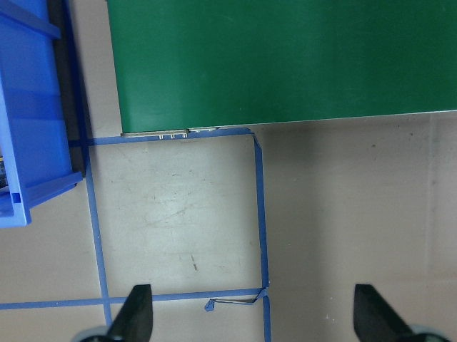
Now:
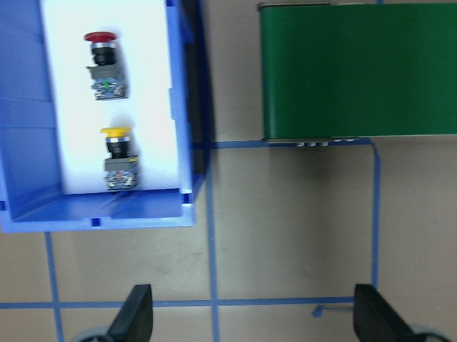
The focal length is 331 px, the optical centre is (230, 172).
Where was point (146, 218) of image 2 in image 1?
out of view
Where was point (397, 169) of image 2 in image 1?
[278, 159]
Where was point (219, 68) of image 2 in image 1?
[89, 63]
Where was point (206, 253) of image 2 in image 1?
[93, 251]
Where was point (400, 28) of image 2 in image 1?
[246, 15]
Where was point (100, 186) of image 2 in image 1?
out of view
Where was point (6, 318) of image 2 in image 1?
out of view
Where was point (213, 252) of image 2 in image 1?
[99, 250]
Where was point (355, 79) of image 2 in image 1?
[206, 68]
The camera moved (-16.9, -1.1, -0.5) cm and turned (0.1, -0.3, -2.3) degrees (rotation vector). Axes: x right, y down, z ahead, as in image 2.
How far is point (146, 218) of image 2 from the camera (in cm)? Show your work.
In image 1: out of view, so can't triangulate
Depth by eye ≈ 34.3 cm
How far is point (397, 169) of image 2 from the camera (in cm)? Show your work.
In image 1: (278, 159)
Lens distortion: small
With the camera's turn undone = (278, 159) rotated by (-0.1, 0.3, 2.3) degrees = (280, 162)
Shift in x = 280 - 397 = -117 px
Pixels from centre = 280 - 230 = 50 px
Depth = (focal length * move right - pixels from centre * move ahead) / shift = (331 * (-16.9) - 50 * (-0.5)) / (-117) = (-5593.9 - (-25)) / (-117) = -5568.9 / (-117) = 47.6 cm
